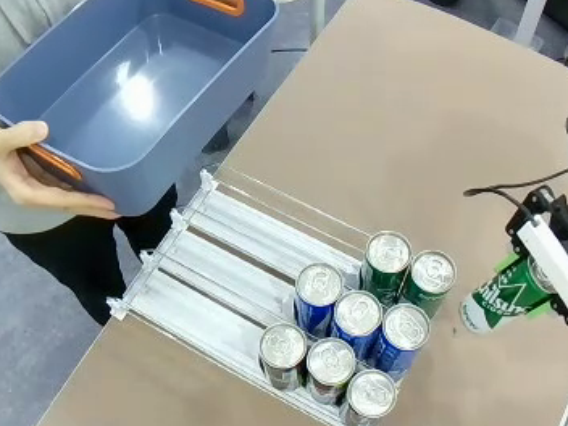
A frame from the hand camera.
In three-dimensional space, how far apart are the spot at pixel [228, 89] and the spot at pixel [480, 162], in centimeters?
46.2
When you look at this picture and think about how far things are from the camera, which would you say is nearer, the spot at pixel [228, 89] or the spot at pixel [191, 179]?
spot at pixel [228, 89]
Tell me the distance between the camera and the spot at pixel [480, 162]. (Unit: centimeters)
86.4
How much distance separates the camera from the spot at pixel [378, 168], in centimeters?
85.8
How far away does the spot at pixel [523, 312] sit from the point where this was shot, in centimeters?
56.4
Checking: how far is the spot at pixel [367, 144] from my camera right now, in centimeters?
87.9
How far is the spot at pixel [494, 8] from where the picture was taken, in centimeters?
237.1
